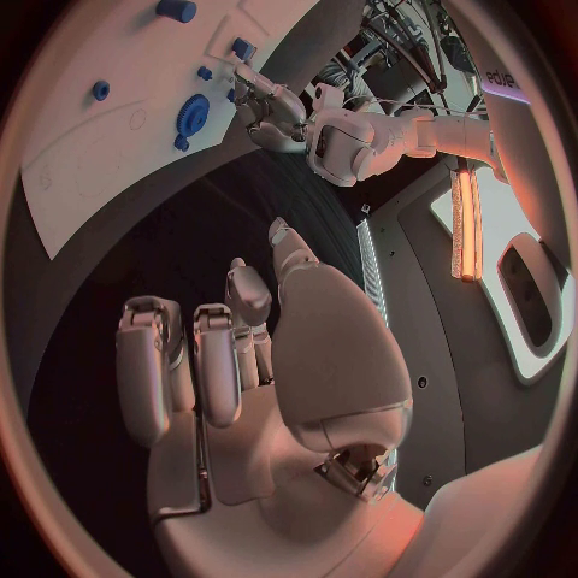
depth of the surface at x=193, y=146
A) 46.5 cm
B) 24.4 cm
B
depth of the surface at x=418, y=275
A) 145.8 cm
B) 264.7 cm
A
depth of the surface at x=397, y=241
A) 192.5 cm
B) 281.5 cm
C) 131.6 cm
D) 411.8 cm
A
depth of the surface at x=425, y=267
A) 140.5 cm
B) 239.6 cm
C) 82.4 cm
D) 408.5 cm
A
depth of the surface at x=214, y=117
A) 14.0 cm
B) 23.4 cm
B
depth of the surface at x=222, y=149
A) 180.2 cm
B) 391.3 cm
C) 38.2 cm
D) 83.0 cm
C
